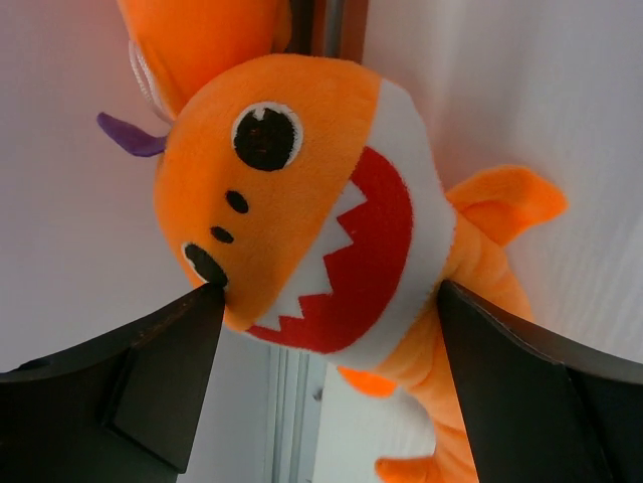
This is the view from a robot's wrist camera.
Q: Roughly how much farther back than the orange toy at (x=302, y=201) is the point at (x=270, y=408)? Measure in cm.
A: 18.5 cm
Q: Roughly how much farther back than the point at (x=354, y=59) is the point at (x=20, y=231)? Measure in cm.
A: 3.5 cm
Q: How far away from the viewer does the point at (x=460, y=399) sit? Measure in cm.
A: 12.4 cm
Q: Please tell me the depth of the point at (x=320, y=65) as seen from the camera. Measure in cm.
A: 12.2 cm
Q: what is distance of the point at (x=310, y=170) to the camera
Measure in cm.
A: 11.9 cm
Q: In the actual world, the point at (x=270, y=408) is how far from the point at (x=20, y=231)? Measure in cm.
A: 20.7 cm
